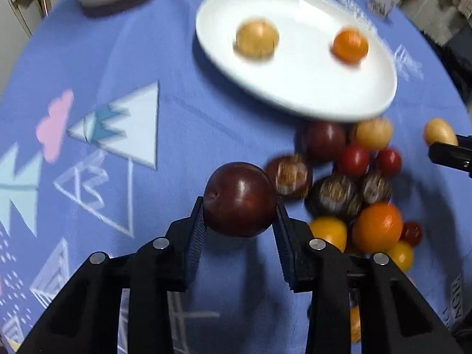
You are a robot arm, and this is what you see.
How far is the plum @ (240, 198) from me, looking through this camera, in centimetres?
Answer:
Looking through the camera, the plum @ (240, 198) is about 9.4 cm away.
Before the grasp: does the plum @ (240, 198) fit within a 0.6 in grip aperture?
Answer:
nope
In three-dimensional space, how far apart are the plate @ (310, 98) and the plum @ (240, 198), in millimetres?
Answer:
The segment joining the plate @ (310, 98) and the plum @ (240, 198) has a length of 143 mm.
